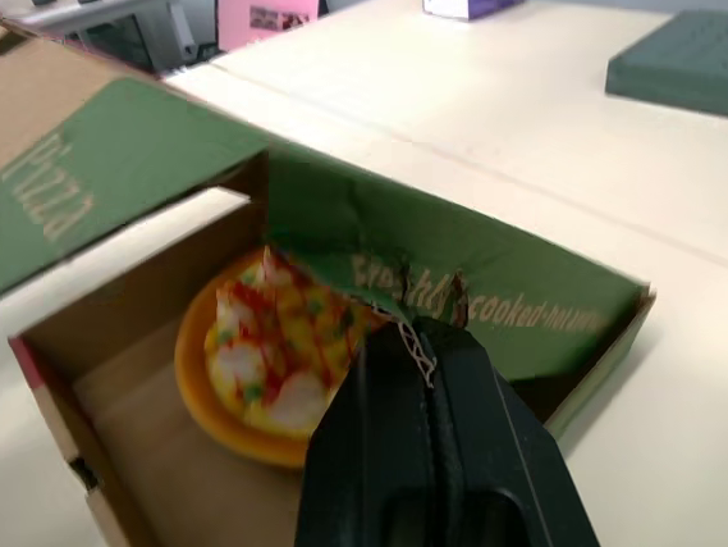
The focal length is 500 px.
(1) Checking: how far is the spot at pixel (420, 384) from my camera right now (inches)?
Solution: 2.7 inches
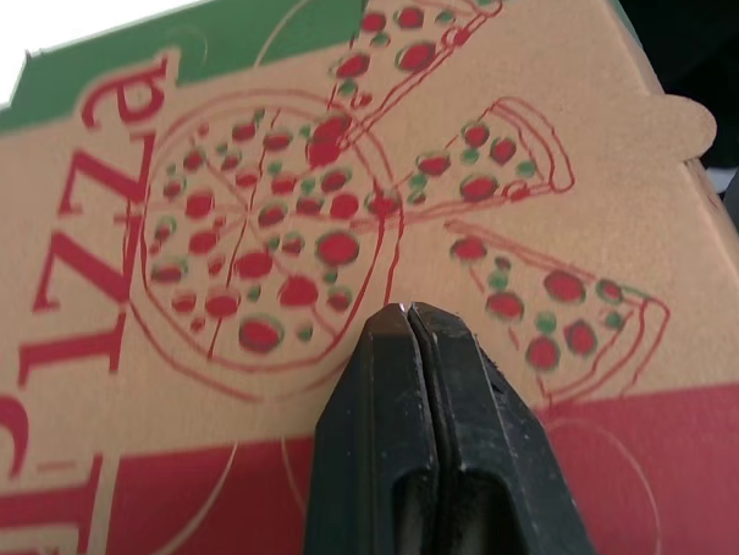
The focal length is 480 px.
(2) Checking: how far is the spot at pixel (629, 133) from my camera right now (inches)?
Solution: 4.3 inches
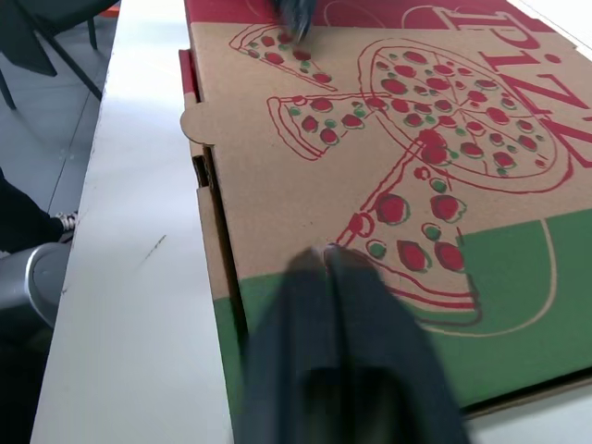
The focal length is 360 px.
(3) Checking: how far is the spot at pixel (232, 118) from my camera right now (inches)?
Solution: 5.0 inches
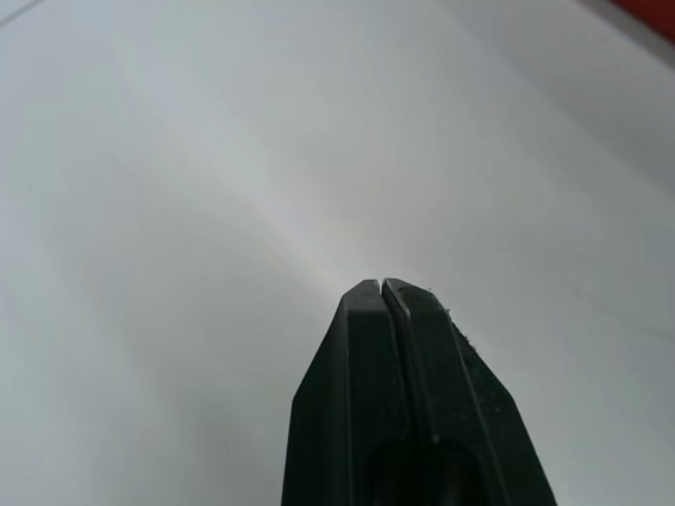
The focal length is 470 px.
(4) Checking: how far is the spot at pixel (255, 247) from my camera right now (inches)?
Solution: 7.1 inches
